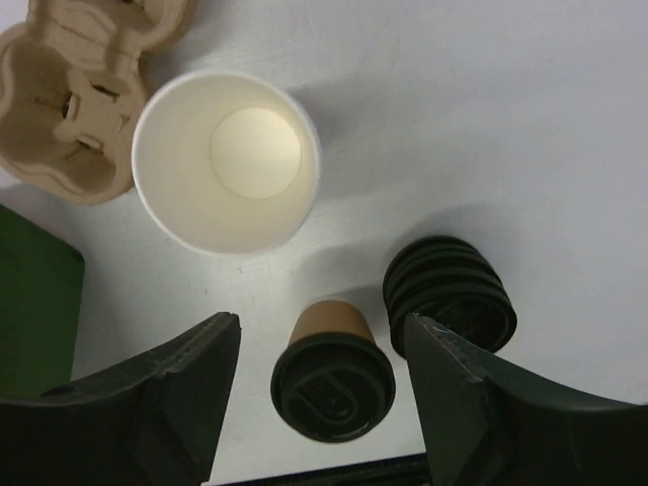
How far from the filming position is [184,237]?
198 millimetres

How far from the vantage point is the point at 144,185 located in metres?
0.188

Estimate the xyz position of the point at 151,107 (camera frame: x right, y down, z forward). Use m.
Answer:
(-0.075, -0.059, 0.173)

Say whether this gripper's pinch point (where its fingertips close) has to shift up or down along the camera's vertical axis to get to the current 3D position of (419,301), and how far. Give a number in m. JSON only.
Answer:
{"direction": "down", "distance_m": 0.022}

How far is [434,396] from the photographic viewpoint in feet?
0.290

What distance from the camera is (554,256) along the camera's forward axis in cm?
35.0

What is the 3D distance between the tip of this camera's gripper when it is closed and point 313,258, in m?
0.202

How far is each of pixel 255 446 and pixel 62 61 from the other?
0.388 m

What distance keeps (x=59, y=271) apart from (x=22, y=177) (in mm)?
91

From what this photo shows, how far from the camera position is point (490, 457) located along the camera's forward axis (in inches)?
2.48

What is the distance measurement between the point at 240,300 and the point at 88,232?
14.4 cm

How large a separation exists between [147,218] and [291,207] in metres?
0.173

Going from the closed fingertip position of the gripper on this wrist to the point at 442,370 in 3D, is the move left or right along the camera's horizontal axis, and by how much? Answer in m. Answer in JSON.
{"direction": "right", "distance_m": 0.029}

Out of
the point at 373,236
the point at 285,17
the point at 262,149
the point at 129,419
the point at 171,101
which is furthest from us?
the point at 373,236

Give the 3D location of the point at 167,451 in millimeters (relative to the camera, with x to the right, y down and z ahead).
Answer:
(-27, 37, 69)

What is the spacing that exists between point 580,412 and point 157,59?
0.335m

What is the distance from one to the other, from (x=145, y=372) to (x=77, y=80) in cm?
29.0

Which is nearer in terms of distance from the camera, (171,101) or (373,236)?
(171,101)

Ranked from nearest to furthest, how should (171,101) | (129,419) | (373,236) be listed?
(129,419) → (171,101) → (373,236)

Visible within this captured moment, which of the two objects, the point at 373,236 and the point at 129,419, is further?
the point at 373,236

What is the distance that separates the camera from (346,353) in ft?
0.874

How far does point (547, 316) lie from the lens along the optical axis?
37.0 centimetres

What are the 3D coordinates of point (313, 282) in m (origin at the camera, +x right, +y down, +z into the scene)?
(-0.008, 0.037, 0.359)

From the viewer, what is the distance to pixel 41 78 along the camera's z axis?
267 millimetres

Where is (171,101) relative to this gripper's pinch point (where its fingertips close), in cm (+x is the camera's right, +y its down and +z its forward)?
(-6.6, -8.3, 3.3)

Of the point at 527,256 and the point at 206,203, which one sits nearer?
the point at 206,203

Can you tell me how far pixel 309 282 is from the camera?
1.179 ft
